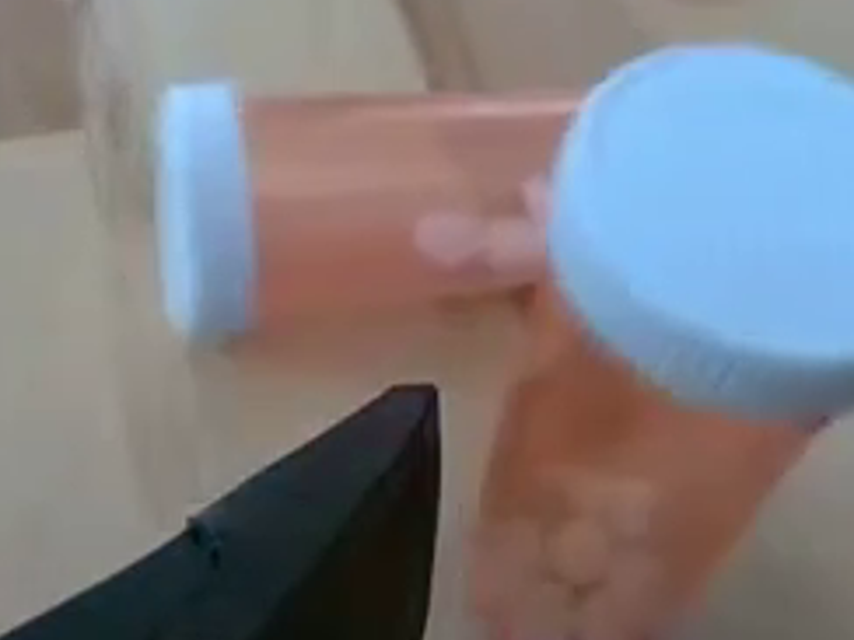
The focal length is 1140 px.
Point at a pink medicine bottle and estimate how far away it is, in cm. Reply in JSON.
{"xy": [344, 204], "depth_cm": 12.1}
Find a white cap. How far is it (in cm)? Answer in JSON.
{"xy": [204, 208], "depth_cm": 11.4}
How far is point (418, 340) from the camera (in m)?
0.132
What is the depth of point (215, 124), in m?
0.116
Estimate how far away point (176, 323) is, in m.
0.125
